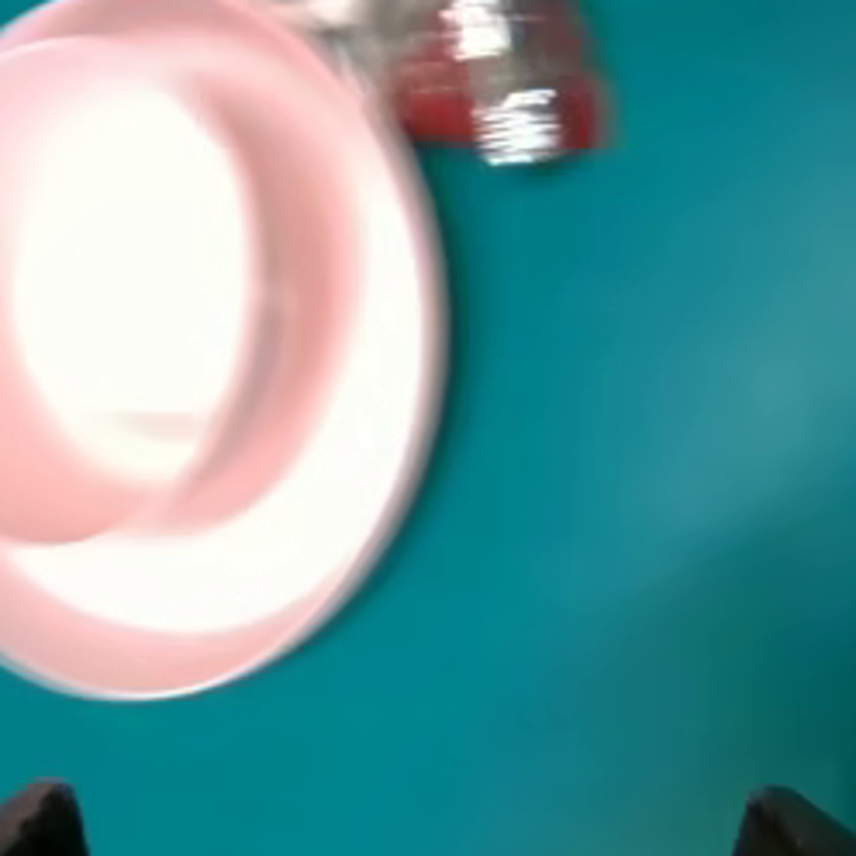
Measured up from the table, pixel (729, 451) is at 0mm.
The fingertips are 166mm off the table.
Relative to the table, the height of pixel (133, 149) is 23mm.
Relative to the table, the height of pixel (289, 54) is 28mm.
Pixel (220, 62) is 25mm above the table.
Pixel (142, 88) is 36mm above the table.
